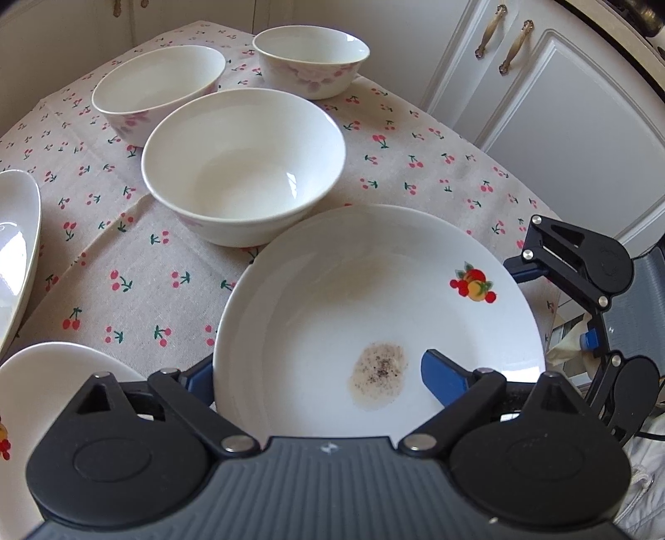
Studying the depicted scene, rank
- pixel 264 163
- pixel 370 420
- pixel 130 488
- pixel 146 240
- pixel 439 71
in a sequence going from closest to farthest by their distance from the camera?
pixel 130 488 < pixel 370 420 < pixel 146 240 < pixel 264 163 < pixel 439 71

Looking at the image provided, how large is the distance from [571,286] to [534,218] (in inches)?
2.13

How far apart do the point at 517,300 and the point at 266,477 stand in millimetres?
173

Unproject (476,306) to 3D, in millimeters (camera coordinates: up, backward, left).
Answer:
(-17, -177, -91)

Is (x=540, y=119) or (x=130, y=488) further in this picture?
(x=540, y=119)

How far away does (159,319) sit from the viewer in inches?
6.05

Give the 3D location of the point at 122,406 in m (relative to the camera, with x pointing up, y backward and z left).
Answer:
(-0.034, -0.065, 0.056)

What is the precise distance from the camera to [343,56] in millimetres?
256

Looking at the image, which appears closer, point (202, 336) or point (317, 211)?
point (202, 336)

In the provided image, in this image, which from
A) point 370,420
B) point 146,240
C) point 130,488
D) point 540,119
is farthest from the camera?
point 540,119

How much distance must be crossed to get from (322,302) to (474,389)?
0.096 m

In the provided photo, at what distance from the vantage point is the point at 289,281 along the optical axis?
154 millimetres

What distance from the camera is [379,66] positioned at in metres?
0.607

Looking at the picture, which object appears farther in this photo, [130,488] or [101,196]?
[101,196]

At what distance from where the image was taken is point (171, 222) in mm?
179

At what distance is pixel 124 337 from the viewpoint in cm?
14.5

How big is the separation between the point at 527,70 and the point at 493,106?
0.399 feet

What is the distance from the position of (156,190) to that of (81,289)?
3.51 inches

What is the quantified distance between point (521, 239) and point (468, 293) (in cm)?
10.8

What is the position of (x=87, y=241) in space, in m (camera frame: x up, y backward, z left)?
(0.026, -0.162, 0.165)

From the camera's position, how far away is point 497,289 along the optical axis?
0.171m

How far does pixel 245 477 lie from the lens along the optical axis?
0.047 meters

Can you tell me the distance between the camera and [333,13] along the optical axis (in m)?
0.540
